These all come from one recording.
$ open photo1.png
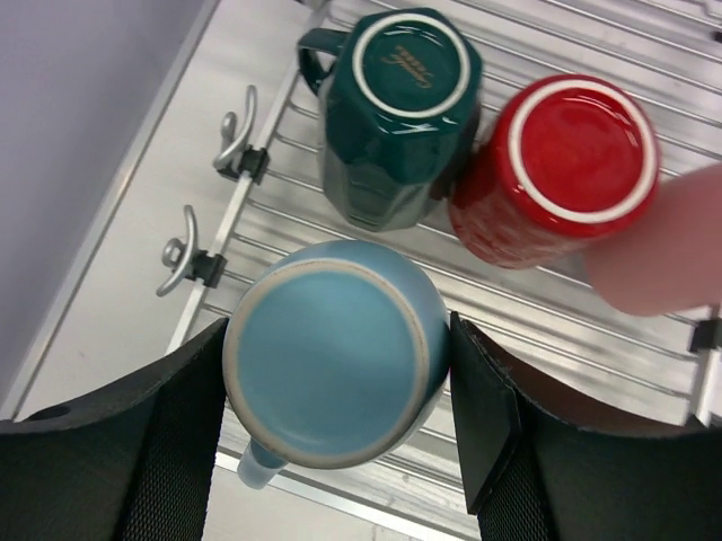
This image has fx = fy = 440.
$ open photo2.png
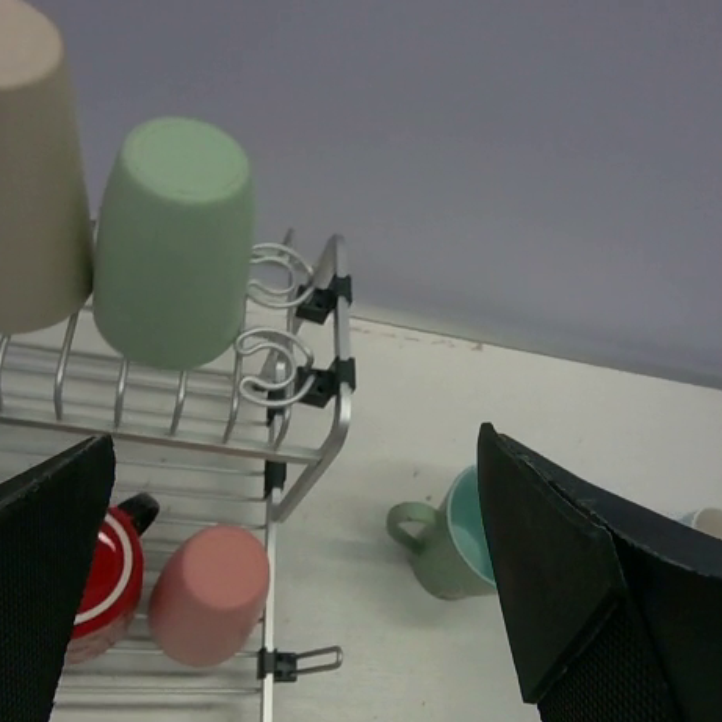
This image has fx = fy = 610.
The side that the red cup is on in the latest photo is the left.
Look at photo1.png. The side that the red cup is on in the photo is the right.
